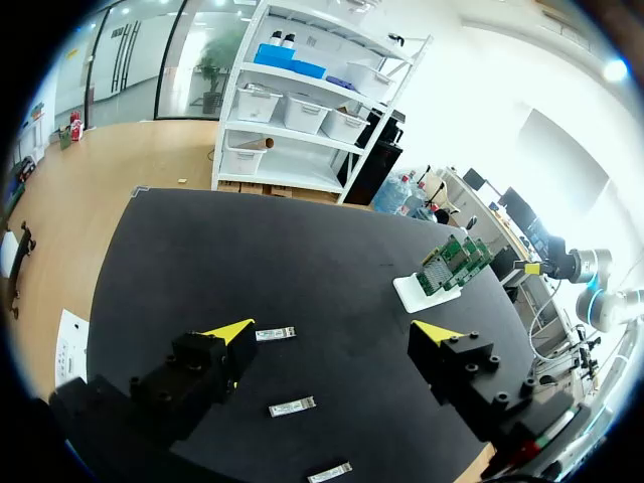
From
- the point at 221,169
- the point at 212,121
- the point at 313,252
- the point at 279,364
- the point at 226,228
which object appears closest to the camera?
the point at 279,364

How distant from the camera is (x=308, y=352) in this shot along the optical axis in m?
0.26

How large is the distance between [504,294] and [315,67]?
1.58 m

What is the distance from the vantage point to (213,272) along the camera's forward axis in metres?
0.27

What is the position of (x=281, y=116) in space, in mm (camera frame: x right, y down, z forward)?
(-380, -970, 1336)

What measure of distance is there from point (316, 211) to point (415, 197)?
1.91m

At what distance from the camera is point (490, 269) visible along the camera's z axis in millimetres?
724

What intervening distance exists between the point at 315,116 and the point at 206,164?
3.605ft

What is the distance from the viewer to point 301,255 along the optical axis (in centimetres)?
37.0

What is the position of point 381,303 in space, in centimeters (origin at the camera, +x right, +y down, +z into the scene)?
(9.1, 10.5, 37.0)

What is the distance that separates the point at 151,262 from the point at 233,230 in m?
0.16

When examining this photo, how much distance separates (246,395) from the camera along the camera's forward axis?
0.18 m

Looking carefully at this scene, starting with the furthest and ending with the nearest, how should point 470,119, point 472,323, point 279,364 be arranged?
point 470,119 → point 472,323 → point 279,364

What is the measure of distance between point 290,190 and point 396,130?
114.1 centimetres

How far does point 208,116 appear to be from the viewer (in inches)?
89.74

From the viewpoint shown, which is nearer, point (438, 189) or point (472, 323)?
point (472, 323)

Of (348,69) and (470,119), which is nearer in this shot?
(348,69)

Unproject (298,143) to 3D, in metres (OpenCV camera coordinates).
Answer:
(-0.318, -0.967, 1.812)

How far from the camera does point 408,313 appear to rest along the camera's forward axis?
37.8 cm

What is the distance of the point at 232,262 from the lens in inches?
11.83

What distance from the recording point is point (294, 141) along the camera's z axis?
70.20 inches

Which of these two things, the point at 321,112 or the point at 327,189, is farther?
the point at 327,189

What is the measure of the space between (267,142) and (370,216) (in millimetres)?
1140
